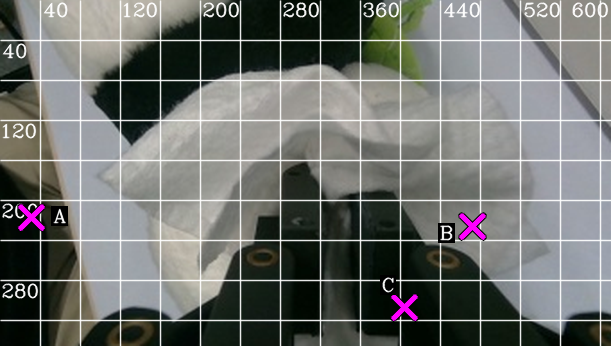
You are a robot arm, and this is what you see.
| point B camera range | 9.9 cm |
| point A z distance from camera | 33.2 cm |
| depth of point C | 7.6 cm |
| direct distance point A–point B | 36.7 cm |
